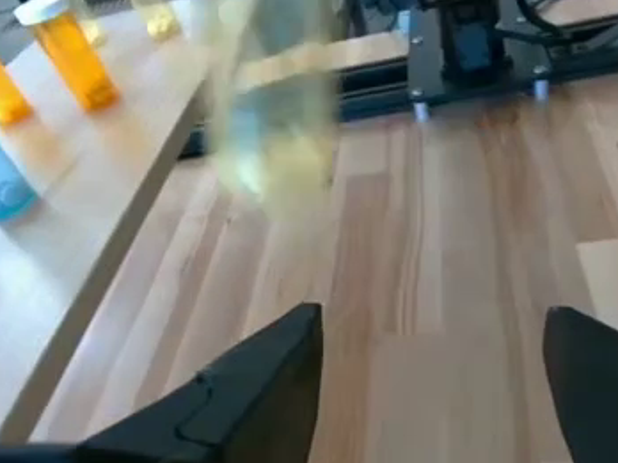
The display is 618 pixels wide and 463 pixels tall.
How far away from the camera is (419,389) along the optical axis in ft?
1.02

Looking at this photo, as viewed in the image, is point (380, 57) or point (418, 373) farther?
point (380, 57)

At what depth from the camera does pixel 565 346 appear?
9.0 cm

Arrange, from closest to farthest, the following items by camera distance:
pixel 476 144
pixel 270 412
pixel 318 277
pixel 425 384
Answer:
pixel 270 412
pixel 425 384
pixel 318 277
pixel 476 144

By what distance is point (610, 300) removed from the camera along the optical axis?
1.016ft

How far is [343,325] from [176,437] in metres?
0.31

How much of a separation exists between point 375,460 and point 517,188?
221mm

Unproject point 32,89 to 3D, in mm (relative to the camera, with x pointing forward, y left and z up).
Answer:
(413, 182, 95)

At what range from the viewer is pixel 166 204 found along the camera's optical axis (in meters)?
0.54

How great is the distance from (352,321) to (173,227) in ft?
0.69

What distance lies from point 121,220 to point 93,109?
12.9cm

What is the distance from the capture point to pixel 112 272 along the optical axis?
245mm

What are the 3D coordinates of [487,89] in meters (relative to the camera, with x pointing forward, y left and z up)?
(0.487, -0.156, 0.124)

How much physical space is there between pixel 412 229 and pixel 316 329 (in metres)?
0.32

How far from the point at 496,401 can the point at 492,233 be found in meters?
0.13

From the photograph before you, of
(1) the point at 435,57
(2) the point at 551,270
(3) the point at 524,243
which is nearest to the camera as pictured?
(2) the point at 551,270

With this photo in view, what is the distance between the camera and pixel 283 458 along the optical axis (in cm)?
7.9

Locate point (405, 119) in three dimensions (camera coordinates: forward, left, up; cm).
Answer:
(52.2, -9.0, 10.3)

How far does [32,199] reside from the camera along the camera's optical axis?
11.59 inches

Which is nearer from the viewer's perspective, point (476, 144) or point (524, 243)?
point (524, 243)

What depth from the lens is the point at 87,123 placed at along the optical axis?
0.34 meters

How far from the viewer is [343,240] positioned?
42.5 cm
